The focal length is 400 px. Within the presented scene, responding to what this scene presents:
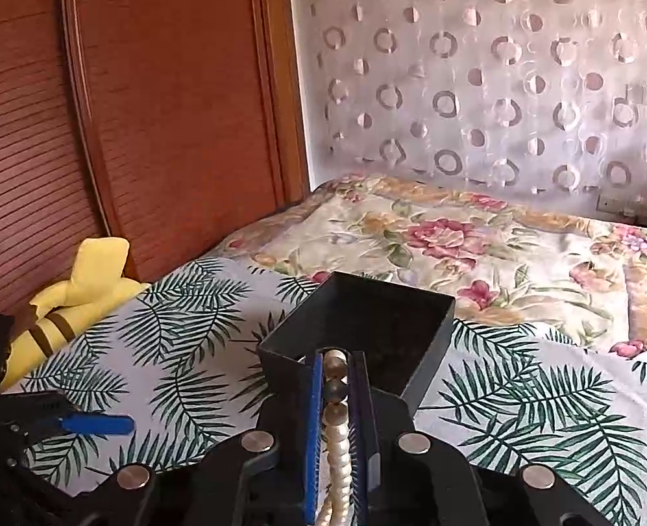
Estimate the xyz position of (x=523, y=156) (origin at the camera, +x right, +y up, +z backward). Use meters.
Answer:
(1.017, 0.545, -1.811)

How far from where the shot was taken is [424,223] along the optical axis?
4.135 ft

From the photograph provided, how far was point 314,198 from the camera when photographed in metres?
1.454

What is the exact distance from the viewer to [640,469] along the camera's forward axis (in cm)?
20.2

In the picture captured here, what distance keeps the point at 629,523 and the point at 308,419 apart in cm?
27.0

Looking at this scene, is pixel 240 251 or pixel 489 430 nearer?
pixel 489 430

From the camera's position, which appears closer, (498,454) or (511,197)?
(498,454)

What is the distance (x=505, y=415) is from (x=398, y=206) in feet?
3.733

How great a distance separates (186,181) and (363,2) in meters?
1.505

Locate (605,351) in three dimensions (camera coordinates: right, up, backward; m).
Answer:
(0.575, -0.181, -0.653)

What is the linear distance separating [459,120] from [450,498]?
212.2 centimetres

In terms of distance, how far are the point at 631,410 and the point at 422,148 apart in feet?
6.610

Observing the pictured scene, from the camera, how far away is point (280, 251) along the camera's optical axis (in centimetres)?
109.0

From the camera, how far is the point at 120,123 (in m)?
0.896

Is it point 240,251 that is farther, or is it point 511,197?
point 511,197

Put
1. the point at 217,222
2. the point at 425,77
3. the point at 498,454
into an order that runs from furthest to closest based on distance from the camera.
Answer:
the point at 425,77
the point at 217,222
the point at 498,454

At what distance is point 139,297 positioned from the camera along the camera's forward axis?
0.508m

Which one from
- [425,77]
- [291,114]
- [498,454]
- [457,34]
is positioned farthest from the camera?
[291,114]

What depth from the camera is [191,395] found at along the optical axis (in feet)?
1.145

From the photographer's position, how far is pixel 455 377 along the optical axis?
332mm

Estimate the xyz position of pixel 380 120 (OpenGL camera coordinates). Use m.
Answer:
(0.319, 0.806, -2.148)

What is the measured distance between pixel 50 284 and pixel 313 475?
1.021m

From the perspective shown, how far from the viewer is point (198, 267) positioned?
1.858 ft
